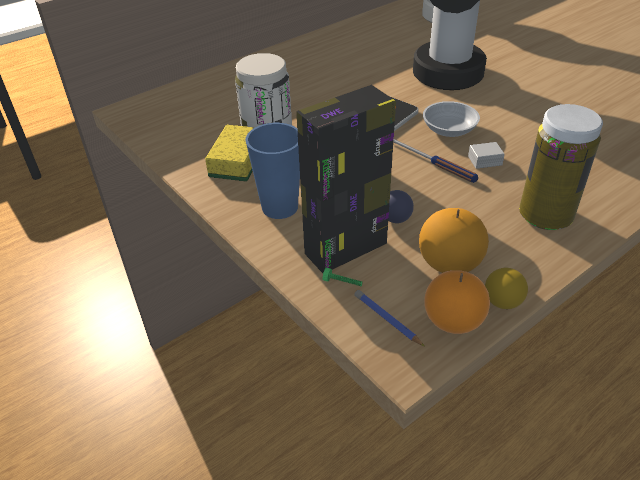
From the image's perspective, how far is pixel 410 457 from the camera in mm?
1230

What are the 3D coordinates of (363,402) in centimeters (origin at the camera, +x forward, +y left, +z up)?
(132.5, -9.3, -34.7)

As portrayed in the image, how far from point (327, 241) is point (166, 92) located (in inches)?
19.27

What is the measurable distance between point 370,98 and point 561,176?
23.7 centimetres

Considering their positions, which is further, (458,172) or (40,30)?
(40,30)

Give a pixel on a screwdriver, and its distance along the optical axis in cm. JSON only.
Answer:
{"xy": [445, 164], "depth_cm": 82.1}

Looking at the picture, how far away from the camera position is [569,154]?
0.657 m

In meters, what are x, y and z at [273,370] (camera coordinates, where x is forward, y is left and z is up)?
(1.392, 0.104, -0.292)

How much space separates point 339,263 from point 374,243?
0.049 meters

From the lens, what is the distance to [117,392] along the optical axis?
1.359 metres

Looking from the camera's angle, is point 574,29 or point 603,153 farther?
point 574,29

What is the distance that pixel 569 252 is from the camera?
0.707 metres

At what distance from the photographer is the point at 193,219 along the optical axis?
0.803m

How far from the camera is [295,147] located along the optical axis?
2.283ft

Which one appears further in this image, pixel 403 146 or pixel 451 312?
pixel 403 146

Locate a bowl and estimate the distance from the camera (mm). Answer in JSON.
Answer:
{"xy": [451, 118], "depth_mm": 915}

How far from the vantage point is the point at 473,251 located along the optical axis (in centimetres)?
64.3

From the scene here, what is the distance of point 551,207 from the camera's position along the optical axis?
707 millimetres

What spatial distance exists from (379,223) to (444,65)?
15.71 inches
